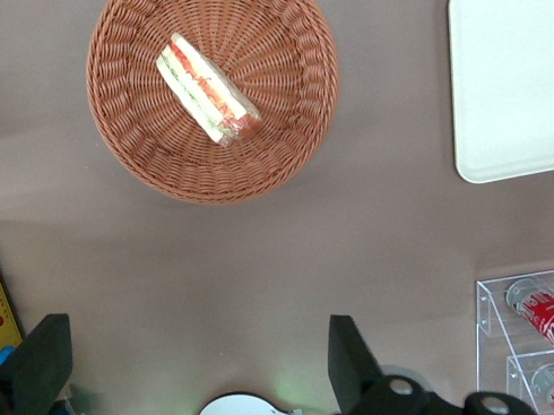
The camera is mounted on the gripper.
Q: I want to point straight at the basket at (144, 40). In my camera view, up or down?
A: Up.
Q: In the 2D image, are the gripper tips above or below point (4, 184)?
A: Below.
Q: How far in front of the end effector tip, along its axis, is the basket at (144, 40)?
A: Roughly 40.0 centimeters.
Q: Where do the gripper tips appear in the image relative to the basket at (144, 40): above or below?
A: Below.
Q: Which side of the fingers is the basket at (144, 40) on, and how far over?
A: Left by 9.7 centimeters.
